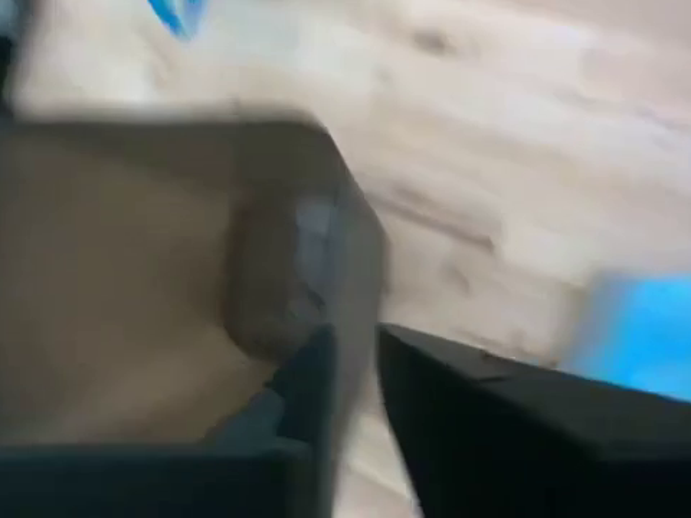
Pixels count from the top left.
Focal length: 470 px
The surface at (272, 48) — depth? -> around 411mm
Work out how far the surface at (426, 92) is from the camera's viewpoint. -> around 382mm
what depth is the surface at (665, 150) at -> around 344mm
how far away is the surface at (560, 213) from the camera in this shot -> around 363mm
How far back from the lens is the surface at (557, 84)? -> around 358mm
Tell me if the surface at (503, 344) is beyond 200mm from the camera. True or false? -> true
